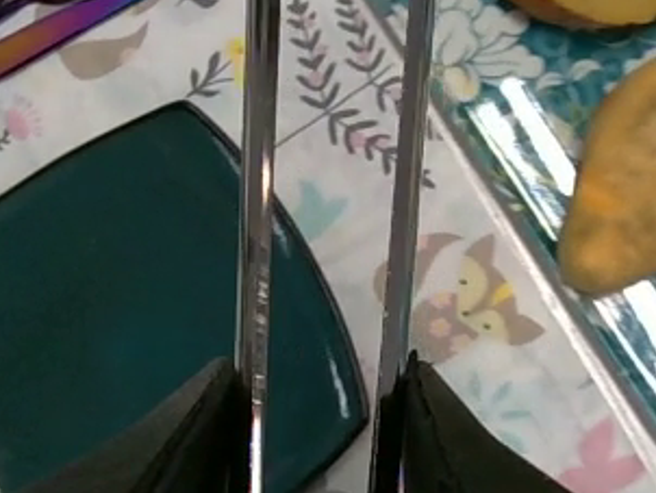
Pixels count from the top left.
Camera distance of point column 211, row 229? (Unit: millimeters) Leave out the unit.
376

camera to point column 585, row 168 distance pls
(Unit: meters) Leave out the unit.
0.334

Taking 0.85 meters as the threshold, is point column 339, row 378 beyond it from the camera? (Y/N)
N

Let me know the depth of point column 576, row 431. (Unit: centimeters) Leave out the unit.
35.1

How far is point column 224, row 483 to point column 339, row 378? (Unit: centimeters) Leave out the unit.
22.4

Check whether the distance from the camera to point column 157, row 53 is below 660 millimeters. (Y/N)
Y

